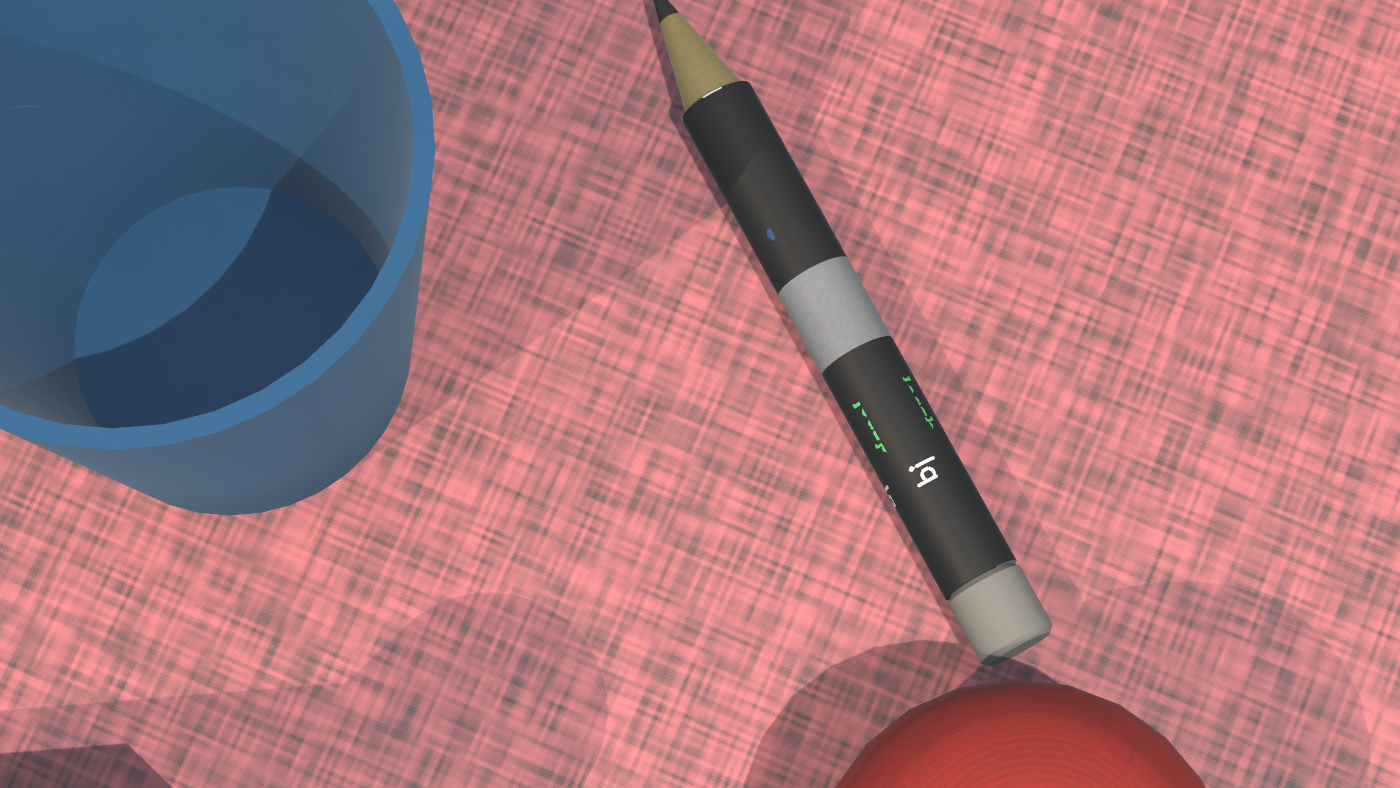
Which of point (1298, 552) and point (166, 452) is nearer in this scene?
point (166, 452)

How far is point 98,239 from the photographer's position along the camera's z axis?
511 millimetres

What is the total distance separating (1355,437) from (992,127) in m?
0.082

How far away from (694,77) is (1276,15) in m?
0.104

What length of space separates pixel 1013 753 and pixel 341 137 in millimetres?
145

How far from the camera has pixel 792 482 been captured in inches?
20.04

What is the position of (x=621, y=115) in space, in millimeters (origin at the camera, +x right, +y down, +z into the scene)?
(-14, -48, 526)

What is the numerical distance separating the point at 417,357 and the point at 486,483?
0.99 inches

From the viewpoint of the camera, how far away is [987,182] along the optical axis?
0.522m

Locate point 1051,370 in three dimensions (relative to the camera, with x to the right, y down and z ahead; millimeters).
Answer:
(60, -4, 514)

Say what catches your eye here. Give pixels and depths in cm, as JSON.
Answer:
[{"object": "marker", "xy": [854, 351], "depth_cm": 50.1}]

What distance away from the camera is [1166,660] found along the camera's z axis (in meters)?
0.501

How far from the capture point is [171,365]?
51.1cm

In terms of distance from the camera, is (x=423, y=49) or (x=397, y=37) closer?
(x=397, y=37)

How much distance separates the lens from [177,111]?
492 millimetres

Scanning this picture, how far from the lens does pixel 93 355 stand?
511mm

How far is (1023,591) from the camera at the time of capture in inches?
19.36

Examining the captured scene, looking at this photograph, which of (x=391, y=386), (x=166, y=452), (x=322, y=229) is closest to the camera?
(x=166, y=452)
